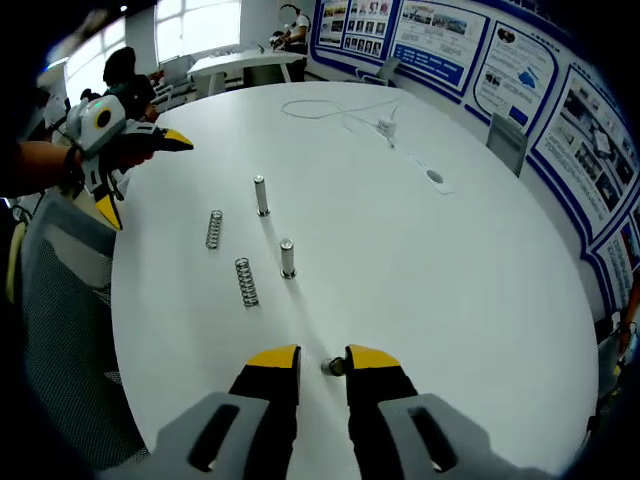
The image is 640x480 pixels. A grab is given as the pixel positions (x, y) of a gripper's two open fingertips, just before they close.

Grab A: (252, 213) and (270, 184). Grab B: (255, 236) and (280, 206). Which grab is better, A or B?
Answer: A

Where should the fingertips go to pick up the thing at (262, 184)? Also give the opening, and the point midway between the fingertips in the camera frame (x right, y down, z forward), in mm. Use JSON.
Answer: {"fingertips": [[249, 211], [272, 186]], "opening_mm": 49, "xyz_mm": [-75, -59, 244]}

